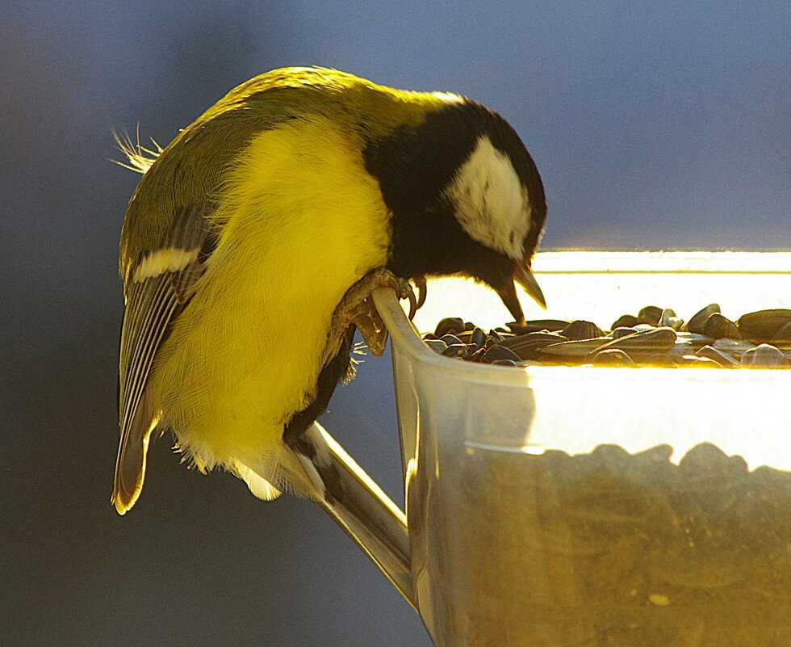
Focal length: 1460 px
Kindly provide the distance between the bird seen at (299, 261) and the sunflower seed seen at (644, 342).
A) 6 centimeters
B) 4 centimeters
A)

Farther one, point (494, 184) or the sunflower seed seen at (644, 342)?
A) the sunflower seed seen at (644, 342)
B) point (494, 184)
B)

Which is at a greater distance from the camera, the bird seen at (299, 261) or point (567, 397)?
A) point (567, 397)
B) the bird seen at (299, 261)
B)

